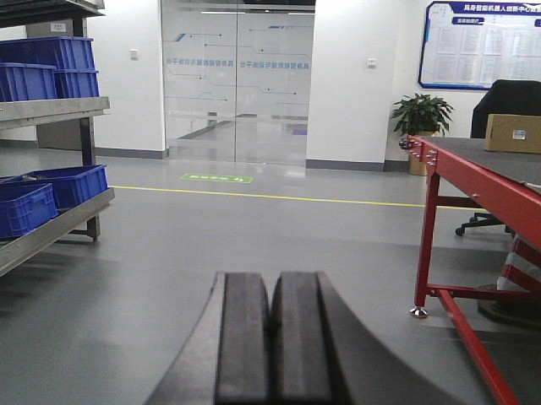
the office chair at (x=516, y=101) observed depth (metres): 2.76
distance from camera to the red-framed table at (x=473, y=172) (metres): 1.35
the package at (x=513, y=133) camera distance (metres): 1.68
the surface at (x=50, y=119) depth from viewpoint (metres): 1.82
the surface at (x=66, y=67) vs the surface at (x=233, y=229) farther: surface at (x=233, y=229)
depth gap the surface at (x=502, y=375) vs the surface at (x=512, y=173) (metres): 0.24
